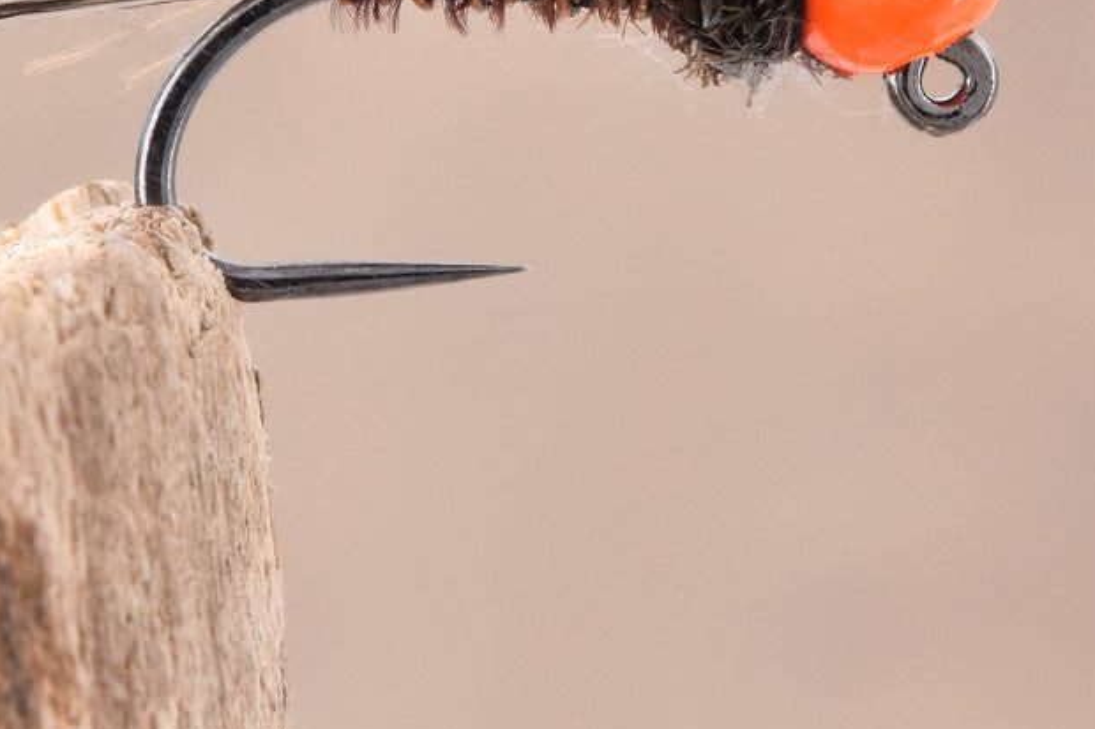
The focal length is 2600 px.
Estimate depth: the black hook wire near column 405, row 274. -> 0.034m
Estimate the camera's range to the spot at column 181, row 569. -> 0.028m
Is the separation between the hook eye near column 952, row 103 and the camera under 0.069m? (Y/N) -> Y
